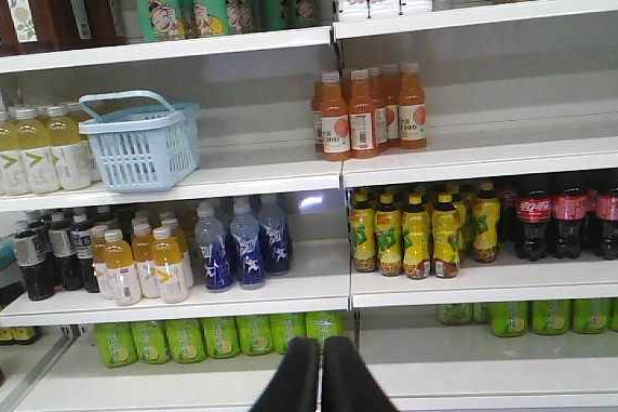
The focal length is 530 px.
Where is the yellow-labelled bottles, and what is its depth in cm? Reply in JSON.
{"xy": [417, 233], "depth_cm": 126.2}
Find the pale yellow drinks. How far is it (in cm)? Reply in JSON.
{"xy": [30, 157], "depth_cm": 118.8}
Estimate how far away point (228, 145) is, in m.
1.504
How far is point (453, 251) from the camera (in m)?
1.269
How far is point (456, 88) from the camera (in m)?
1.413
